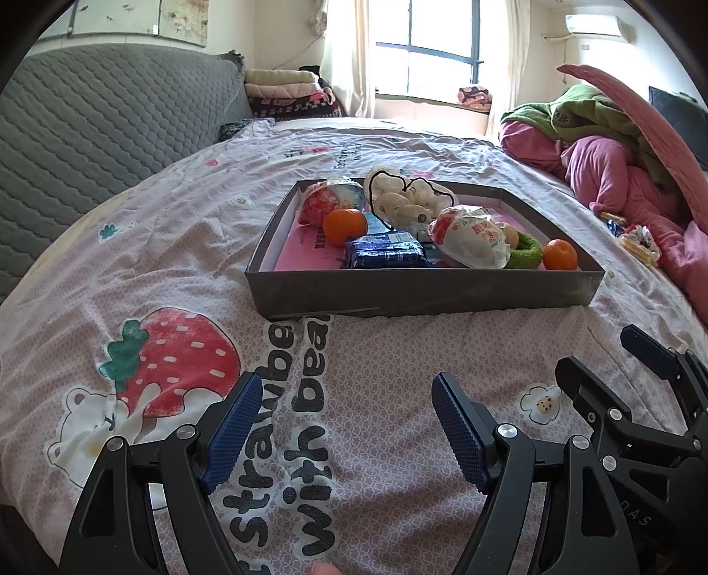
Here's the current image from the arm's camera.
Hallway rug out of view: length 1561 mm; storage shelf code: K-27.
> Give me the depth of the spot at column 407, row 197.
24.8 centimeters.
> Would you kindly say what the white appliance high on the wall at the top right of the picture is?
It is a wall-mounted air conditioner.
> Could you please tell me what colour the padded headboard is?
The padded headboard is grey.
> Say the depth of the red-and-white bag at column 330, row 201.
24.9 centimeters.
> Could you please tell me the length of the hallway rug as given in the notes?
1561 mm
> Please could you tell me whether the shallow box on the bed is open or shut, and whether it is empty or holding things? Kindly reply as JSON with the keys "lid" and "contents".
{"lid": "open", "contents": "holding things"}
